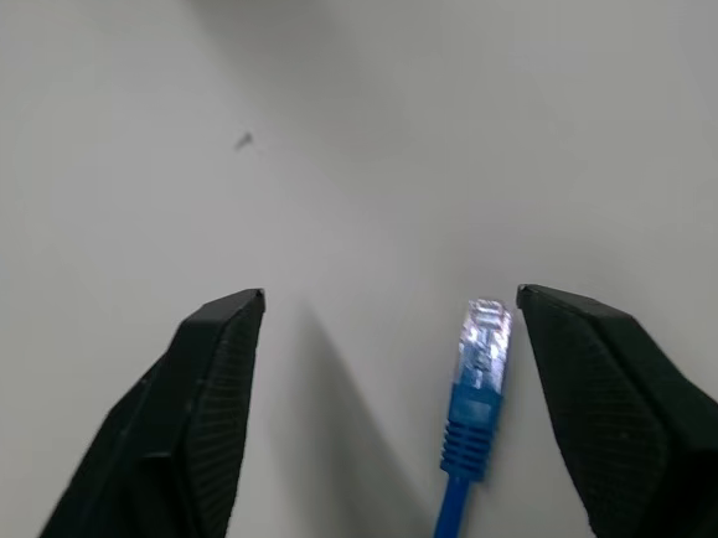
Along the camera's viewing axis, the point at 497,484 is 10.7 centimetres out.
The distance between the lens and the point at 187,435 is 6.0 centimetres.
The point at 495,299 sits 11.7 centimetres from the camera.
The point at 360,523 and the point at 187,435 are 6.4 centimetres apart.
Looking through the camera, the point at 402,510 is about 10.9 centimetres away.
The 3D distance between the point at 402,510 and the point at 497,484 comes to 2.2 centimetres.
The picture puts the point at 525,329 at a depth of 11.5 centimetres.
